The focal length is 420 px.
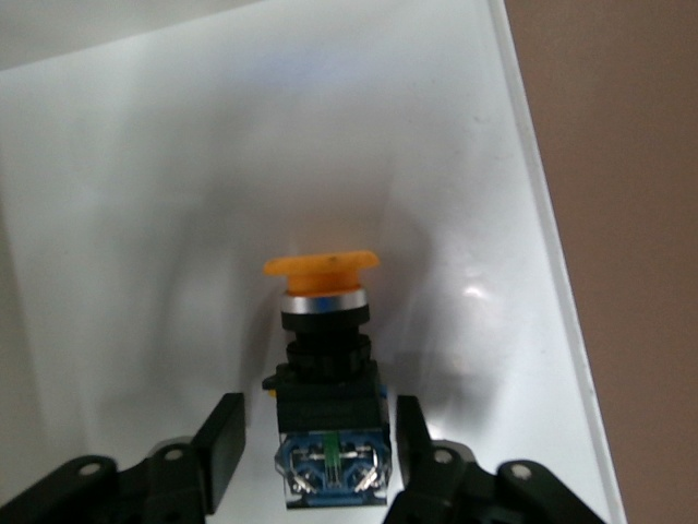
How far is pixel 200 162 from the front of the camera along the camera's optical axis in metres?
0.17

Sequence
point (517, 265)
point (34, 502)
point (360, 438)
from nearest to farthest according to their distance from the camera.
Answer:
point (34, 502) → point (360, 438) → point (517, 265)

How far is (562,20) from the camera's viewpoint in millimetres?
166

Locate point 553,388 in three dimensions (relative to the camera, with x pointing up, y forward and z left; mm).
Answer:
(-45, 152, -73)

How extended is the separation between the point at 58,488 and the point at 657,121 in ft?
0.74

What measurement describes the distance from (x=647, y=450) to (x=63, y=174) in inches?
10.22

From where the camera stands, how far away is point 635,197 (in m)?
0.16

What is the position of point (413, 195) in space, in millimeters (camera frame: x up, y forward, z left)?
(25, 159, -23)

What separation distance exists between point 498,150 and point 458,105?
0.075 feet

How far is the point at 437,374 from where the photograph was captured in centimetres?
15.6

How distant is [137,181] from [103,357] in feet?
0.24

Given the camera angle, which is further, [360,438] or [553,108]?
[553,108]

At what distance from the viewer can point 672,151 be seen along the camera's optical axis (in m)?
0.16

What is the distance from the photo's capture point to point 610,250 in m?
0.16

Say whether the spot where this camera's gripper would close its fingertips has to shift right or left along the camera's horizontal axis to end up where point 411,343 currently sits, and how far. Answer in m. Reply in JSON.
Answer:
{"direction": "right", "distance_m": 0.033}

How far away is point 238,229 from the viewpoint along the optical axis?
16.5cm

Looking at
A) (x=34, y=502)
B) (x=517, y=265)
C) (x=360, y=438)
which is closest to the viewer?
(x=34, y=502)

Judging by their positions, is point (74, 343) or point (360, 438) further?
point (74, 343)

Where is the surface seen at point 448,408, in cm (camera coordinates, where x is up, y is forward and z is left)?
(-5.4, 15.6, -3.6)

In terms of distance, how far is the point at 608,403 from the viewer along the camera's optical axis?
164 mm

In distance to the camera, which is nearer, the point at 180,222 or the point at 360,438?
the point at 360,438

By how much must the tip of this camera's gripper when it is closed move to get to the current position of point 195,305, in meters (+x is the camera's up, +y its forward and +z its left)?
(0.043, 0.003, 0.051)

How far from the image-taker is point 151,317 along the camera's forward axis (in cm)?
16.8

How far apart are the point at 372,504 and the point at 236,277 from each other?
0.307 feet

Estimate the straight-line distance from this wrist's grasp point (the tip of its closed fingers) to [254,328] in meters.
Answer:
0.04

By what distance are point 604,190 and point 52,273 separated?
0.23 metres

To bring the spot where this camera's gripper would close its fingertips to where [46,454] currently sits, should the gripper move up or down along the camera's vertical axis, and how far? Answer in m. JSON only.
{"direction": "down", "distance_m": 0.019}
